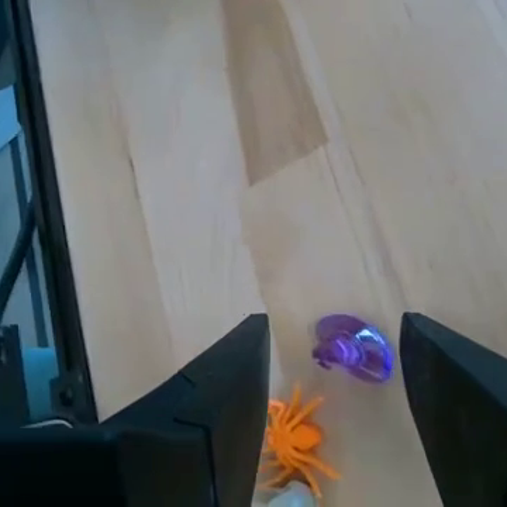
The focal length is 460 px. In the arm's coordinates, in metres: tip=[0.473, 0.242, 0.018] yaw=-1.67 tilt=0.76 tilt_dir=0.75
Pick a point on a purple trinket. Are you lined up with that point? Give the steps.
Purple trinket: at (352, 349)
Spot straight below the gripper: (376, 330)
Offset right in the image ~ -0.006 m
Offset up in the image ~ -0.006 m
Image right, in the arm's axes = (cos(yaw), sin(yaw)) = (cos(-1.67), sin(-1.67)) = (-0.099, -0.995)
Image up, in the arm's axes = (-sin(yaw), cos(yaw)) = (0.995, -0.099)
Move = offset right * image right + offset up * image up = -0.006 * (-0.099, -0.995) + (-0.006) * (0.995, -0.099) = (-0.005, 0.007) m
Target = tip + move = (0.473, 0.242) + (-0.005, 0.007) = (0.468, 0.249) m
Distance to move = sqrt((-0.005)**2 + 0.007**2) = 0.009 m
Lined up (within 0.02 m)? 0.009 < 0.02, so yes
